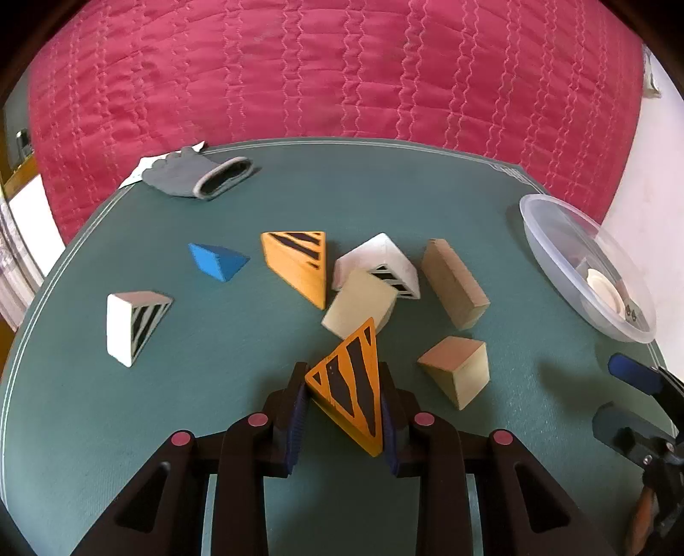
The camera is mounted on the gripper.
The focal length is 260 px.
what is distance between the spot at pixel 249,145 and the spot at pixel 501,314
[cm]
Approximately 42.4 centimeters.
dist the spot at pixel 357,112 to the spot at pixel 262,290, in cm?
I get 37.9 centimeters.
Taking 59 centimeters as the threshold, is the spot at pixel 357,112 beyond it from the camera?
No
